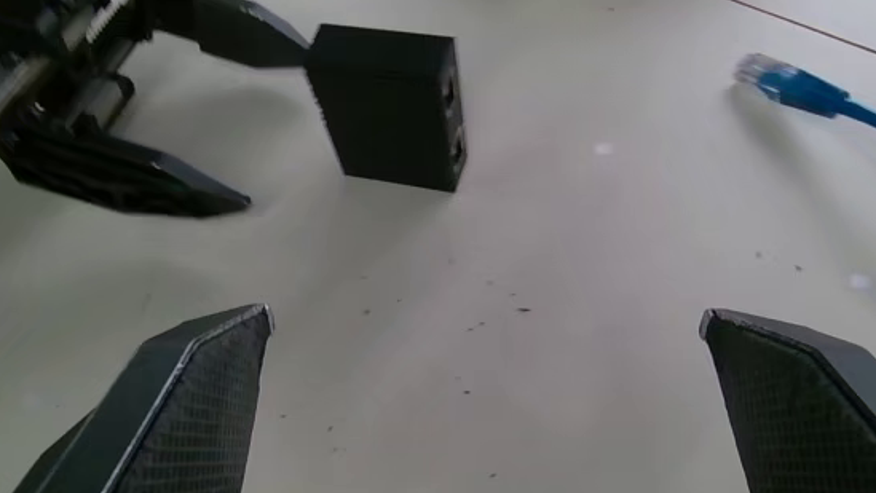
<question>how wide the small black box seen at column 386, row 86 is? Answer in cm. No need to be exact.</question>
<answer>5 cm.</answer>
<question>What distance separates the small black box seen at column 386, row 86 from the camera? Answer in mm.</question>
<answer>196 mm.</answer>
